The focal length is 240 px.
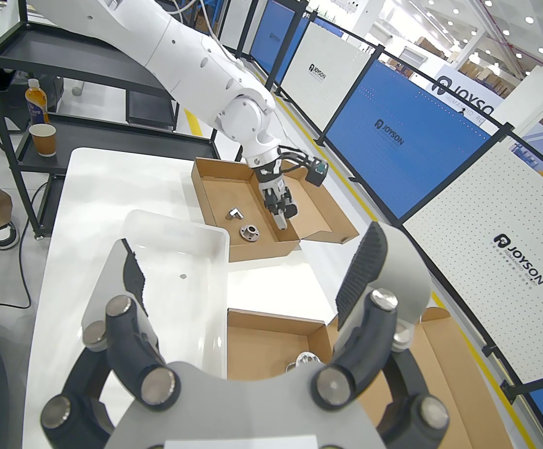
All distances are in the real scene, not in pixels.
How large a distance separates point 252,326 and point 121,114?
2.047 meters

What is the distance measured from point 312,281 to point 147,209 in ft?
1.426

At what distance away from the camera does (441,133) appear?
1.572 meters

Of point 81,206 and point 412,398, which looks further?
point 81,206

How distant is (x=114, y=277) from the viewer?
0.087 m

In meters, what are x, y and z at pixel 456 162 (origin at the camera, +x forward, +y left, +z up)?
(1.521, -1.237, 0.407)

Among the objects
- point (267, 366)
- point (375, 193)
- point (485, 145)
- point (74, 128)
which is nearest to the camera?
point (267, 366)

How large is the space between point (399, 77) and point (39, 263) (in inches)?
101.27

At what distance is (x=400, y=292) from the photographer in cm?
8.0

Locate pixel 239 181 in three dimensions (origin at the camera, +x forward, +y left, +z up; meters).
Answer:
(0.714, 0.099, 0.128)

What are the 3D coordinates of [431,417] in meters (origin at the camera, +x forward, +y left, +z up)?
(0.062, -0.042, -0.051)

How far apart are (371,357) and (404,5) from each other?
5.883 meters

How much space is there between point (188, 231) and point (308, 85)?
254.4 cm

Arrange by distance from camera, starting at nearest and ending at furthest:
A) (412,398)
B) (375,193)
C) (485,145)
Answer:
(412,398) → (485,145) → (375,193)

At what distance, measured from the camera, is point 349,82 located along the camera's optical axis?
2.050m

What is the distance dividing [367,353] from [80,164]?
2.191ft

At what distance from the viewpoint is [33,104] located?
0.636 m

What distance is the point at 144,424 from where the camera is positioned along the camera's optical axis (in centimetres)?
5.0

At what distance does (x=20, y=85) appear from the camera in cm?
117.6

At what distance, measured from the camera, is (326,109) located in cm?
228.0

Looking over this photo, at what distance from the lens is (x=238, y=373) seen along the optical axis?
0.401 meters

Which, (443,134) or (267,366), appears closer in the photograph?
(267,366)

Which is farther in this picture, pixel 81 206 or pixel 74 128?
pixel 74 128
